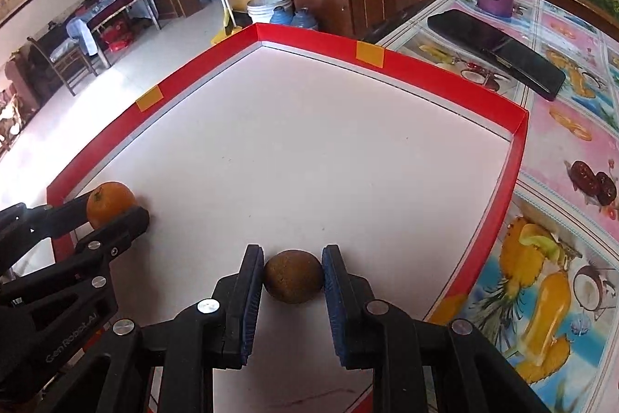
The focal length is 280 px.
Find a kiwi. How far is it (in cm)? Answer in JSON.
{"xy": [293, 276], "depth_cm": 11.0}
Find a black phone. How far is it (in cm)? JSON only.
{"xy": [494, 50], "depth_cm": 21.2}
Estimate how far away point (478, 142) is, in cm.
15.1
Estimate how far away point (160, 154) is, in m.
0.202
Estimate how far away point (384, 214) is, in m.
0.137
